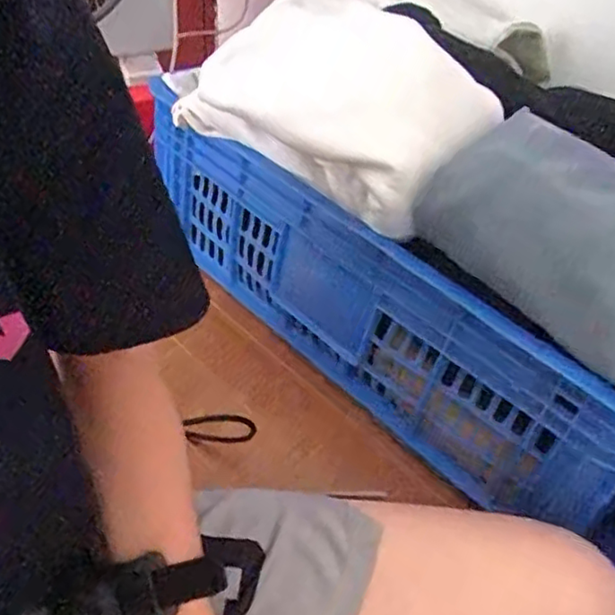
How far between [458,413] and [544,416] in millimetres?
79

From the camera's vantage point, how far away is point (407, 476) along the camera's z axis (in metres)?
0.58

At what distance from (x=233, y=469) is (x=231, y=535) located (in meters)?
0.15

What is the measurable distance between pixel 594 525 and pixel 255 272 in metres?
0.38

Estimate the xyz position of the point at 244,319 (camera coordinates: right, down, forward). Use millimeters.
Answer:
(-69, 13, 697)

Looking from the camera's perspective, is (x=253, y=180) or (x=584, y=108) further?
(x=584, y=108)

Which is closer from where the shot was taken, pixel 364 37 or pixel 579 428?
pixel 579 428

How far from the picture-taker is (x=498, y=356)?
47.9cm

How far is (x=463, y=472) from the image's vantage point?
56.3 cm

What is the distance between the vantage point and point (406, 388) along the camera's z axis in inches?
22.29

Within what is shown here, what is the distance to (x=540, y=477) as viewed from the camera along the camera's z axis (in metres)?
0.51

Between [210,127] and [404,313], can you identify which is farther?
[210,127]

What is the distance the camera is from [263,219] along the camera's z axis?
2.037 feet

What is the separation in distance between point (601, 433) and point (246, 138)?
37.3 cm

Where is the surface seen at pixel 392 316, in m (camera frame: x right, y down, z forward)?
(0.071, 0.007, 0.541)

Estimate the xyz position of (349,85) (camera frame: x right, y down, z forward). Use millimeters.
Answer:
(32, -173, 497)

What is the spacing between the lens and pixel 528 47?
0.73 metres

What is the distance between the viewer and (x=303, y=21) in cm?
54.4

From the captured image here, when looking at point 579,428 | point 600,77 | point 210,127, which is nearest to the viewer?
point 579,428

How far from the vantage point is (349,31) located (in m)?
0.53

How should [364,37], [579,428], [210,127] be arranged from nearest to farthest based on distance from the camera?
[579,428]
[364,37]
[210,127]

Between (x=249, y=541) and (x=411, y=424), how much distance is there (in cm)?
20.8

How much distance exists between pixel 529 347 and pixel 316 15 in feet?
1.07
